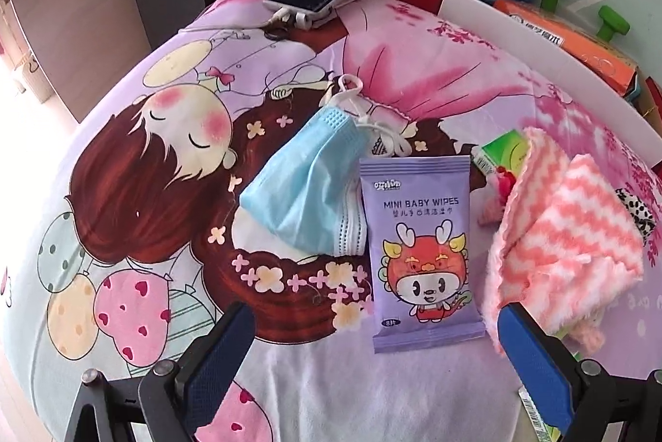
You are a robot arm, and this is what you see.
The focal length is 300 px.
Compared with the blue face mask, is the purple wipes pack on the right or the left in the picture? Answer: Right.
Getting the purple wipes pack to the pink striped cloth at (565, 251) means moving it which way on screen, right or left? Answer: Right.
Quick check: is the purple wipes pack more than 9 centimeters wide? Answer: No.
